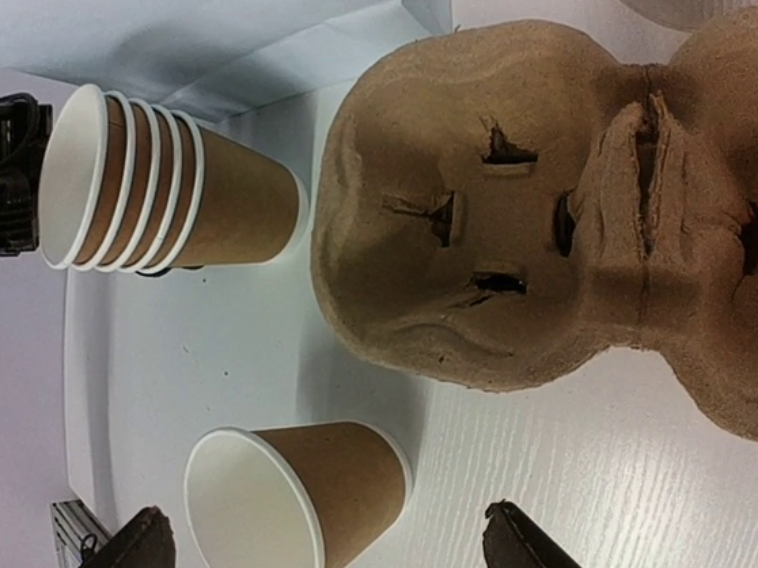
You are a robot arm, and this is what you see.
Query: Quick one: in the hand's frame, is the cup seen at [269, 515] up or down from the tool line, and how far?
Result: 89 millimeters down
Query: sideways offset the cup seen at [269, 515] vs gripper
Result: 27 millimeters left
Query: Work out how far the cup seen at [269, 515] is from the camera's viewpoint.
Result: ~198 millimeters
